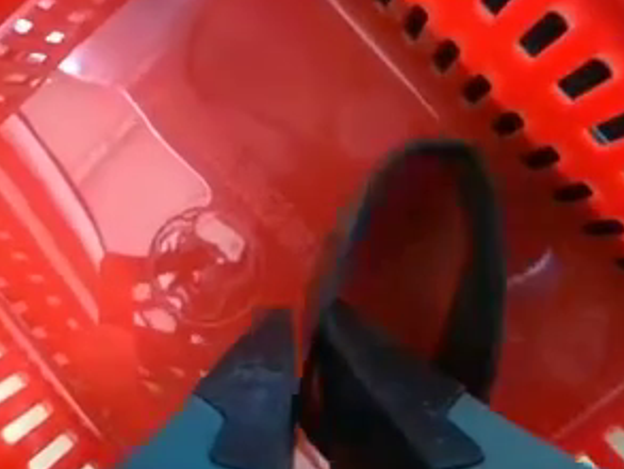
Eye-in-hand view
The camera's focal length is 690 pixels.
Prompt: What's the difference between how far the spot at (73, 37) is and how far the spot at (563, 37) is from the camera?
Response: 3.9 cm

Prompt: What's the difference between how far the spot at (516, 192) is and how far the spot at (331, 395) is from the camera?
Response: 2.3 cm

Prompt: What's the difference between how far the spot at (531, 203) is and how far the spot at (537, 86) is from the camera?
Response: 2.4 cm

Prompt: Work out how far the spot at (488, 86) is from the camera's viewpoint.
Response: 10.8 cm

